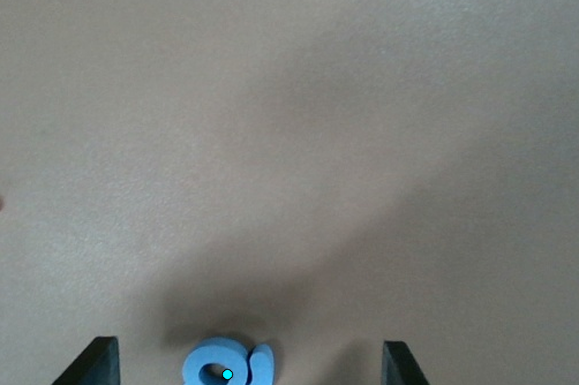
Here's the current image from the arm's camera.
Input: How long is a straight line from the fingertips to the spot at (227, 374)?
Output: 0.013 m
